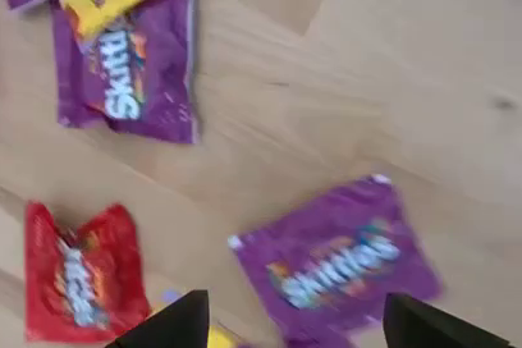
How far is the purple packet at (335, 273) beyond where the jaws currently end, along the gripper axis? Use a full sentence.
For the fingertips to be even with the purple packet at (335, 273), the arm must advance 8.3 centimetres.

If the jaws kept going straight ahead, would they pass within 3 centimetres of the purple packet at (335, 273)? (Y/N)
N.

